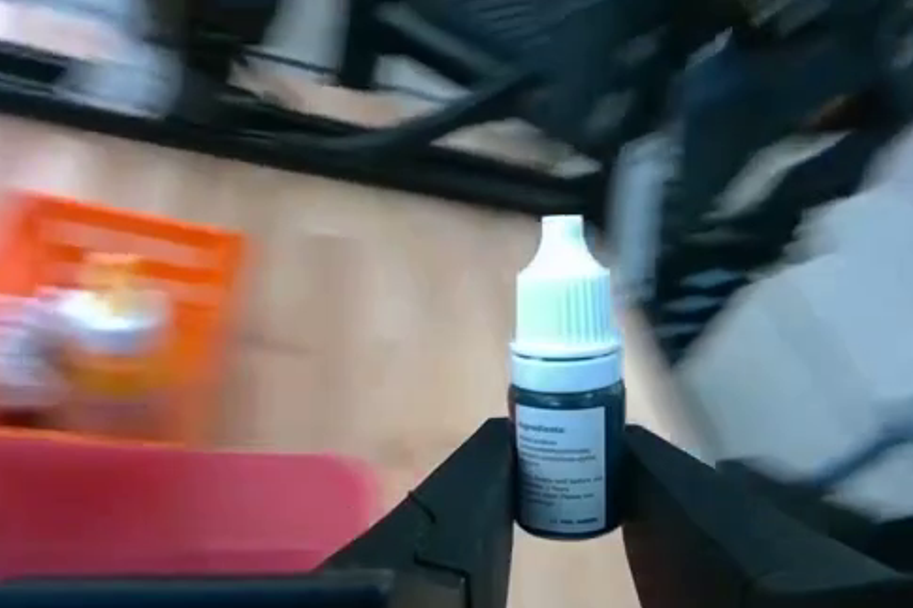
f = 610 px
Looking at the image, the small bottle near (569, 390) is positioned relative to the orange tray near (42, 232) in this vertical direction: down.
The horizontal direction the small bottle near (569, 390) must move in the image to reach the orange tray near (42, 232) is left.
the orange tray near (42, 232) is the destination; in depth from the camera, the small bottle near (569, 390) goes farther
